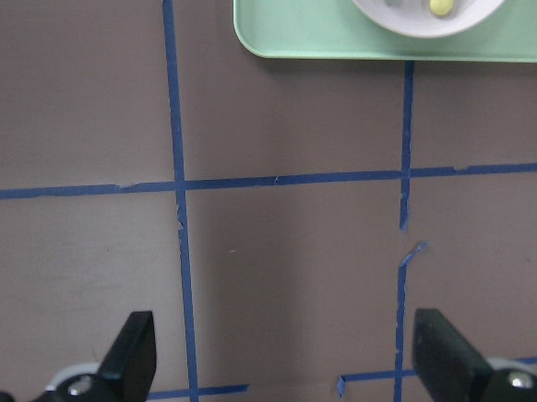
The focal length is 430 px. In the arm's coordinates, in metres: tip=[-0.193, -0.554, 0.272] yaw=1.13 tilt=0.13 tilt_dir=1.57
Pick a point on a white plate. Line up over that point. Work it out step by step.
White plate: at (407, 16)
Where the gripper would land: (237, 211)
Error right in the image ≈ 0.173 m
Error up in the image ≈ 0.192 m
Image right, in the arm's axes = (cos(yaw), sin(yaw)) = (cos(1.13), sin(1.13)) = (0.427, 0.904)
Image up, in the arm's axes = (-sin(yaw), cos(yaw)) = (-0.904, 0.427)
Move = error right · image right + error up · image up = 0.173 · (0.427, 0.904) + 0.192 · (-0.904, 0.427) = (-0.100, 0.238) m
Goal = tip + move = (-0.193, -0.554) + (-0.100, 0.238) = (-0.293, -0.316) m
Distance to move = √((-0.100)² + 0.238²) = 0.258 m
Already lined up (within 0.02 m)? 0.258 ≥ 0.02, so no
